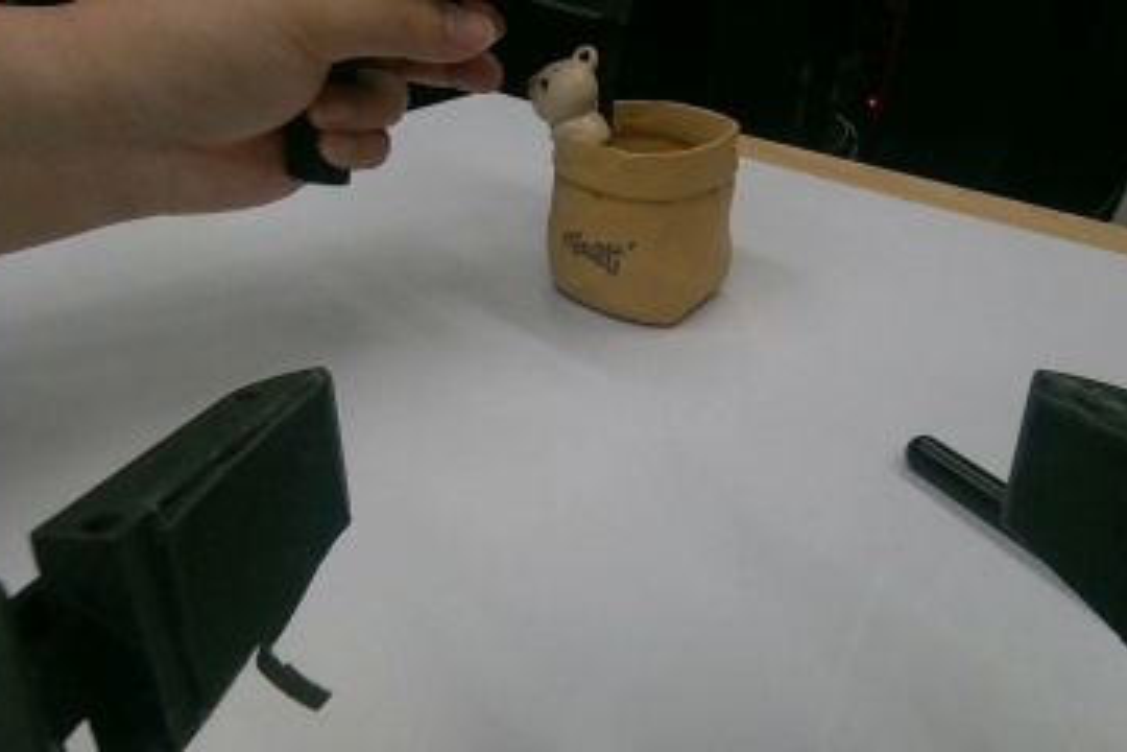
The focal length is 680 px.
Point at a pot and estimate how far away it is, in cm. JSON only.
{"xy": [640, 214], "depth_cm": 26.9}
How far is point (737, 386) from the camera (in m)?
0.27
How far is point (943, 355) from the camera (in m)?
0.28
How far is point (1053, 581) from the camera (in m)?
0.19
